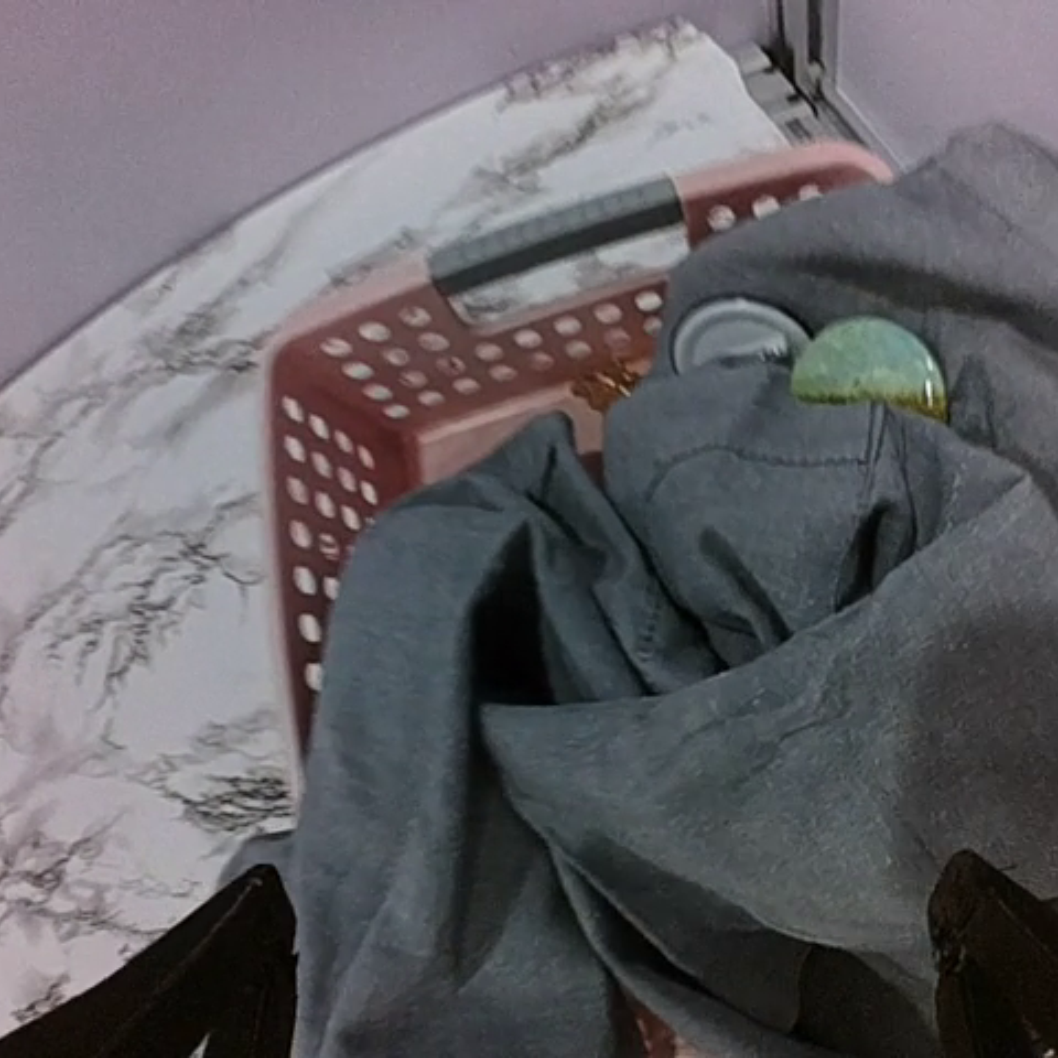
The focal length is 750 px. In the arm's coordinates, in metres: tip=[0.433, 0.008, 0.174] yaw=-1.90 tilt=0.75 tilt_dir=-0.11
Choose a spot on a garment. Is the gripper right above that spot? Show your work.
Garment: at (666, 732)
Where the gripper would land: (660, 862)
Gap right in the image ≈ 0.004 m
Gap up in the image ≈ 0.026 m
Image right, in the arm's axes = (cos(yaw), sin(yaw)) = (cos(-1.90), sin(-1.90)) = (-0.323, -0.946)
Image up, in the arm's axes = (-sin(yaw), cos(yaw)) = (0.946, -0.323)
Move = gap right × image right + gap up × image up = 0.004 × (-0.323, -0.946) + 0.026 × (0.946, -0.323) = (0.023, -0.012) m
Goal = tip + move = (0.433, 0.008) + (0.023, -0.012) = (0.456, -0.004) m
Length of the move = √(0.023² + (-0.012)²) = 0.026 m
Lined up (within 0.02 m)? 0.026 ≥ 0.02, so no
